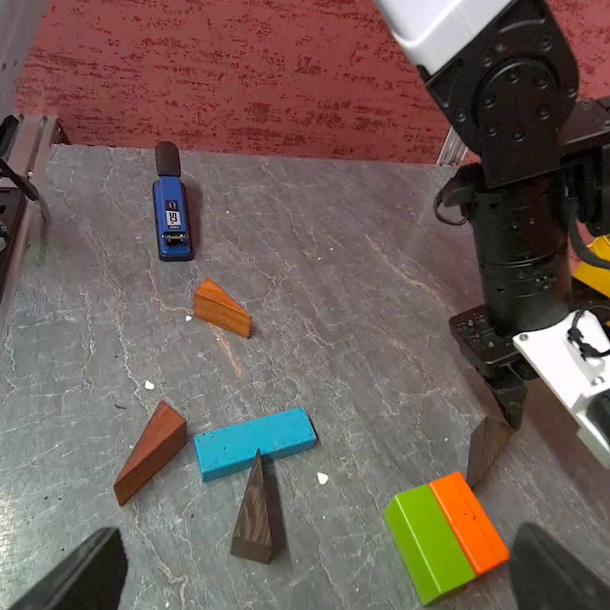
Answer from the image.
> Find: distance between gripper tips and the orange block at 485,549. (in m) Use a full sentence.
Measured from the fingertips, the orange block at 485,549 is 0.230 m away.
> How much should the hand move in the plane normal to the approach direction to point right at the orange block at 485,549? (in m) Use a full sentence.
The in-plane displacement from the gripper axis to the orange block at 485,549 amounts to 0.115 m to the right and 0.160 m down.
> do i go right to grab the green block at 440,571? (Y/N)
Y
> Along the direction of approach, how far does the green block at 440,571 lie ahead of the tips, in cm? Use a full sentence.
Looking down the gripper's axis, the fingertips are behind the green block at 440,571 by 10.4 cm.
